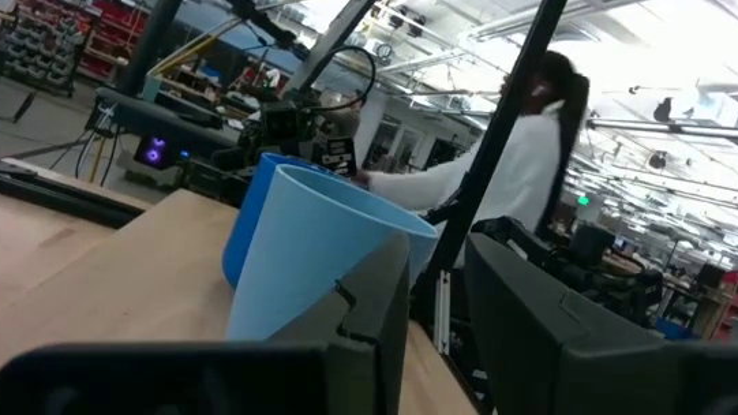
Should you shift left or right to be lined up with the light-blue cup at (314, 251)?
left

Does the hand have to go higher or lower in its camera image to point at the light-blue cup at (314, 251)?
down

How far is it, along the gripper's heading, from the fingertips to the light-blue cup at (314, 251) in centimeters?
3.5

